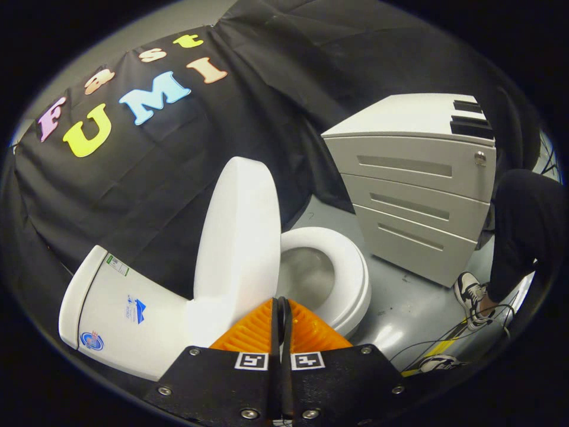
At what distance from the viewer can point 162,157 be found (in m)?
0.754

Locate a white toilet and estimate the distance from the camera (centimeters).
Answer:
(136,314), 22.7 centimeters

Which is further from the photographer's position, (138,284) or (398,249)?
(398,249)

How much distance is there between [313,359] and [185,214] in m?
0.952

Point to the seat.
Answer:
[346,261]

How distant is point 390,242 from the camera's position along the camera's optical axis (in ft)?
1.647

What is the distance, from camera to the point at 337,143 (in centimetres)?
38.5

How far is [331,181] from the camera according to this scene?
41.82 inches

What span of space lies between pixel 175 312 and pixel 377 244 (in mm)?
614

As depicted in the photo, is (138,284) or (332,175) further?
(332,175)

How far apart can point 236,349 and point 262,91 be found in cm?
116.7

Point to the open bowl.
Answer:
[308,276]

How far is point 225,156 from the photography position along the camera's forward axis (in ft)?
2.969

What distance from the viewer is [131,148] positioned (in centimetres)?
66.1

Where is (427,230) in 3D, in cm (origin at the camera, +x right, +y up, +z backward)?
(32.2, -4.0, -35.2)

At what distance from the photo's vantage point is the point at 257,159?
3.264ft

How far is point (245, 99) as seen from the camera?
885mm

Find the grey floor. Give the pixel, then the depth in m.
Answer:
[409, 303], 0.463 m

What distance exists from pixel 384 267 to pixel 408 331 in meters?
0.290

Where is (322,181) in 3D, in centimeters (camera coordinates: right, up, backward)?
(22.0, 21.1, -109.4)

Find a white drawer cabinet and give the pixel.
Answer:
(415, 196)

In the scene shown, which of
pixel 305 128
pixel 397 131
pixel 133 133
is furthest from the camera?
pixel 305 128
